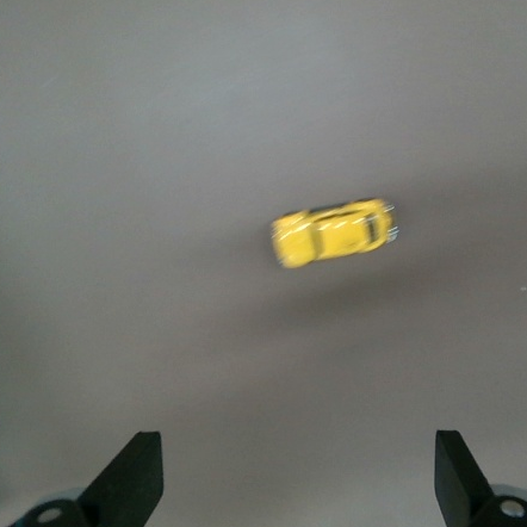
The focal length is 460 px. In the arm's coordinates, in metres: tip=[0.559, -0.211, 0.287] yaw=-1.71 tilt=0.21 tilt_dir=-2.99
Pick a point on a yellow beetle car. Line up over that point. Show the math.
Yellow beetle car: pixel (342, 229)
Where the gripper would land: (299, 253)
Gap right in the image ~ 0.039 m
Gap up in the image ~ 0.021 m
Image right, in the arm's axes = (cos(yaw), sin(yaw)) = (cos(-1.71), sin(-1.71)) = (-0.139, -0.990)
Image up, in the arm's axes = (-sin(yaw), cos(yaw)) = (0.990, -0.139)
Move = gap right * image right + gap up * image up = 0.039 * (-0.139, -0.990) + 0.021 * (0.990, -0.139) = (0.015, -0.042) m
Target = tip + move = (0.559, -0.211) + (0.015, -0.042) = (0.574, -0.253) m
Length of the move = sqrt(0.015**2 + (-0.042)**2) = 0.045 m
Lined up before moving (within 0.02 m)? 0.045 >= 0.02, so no
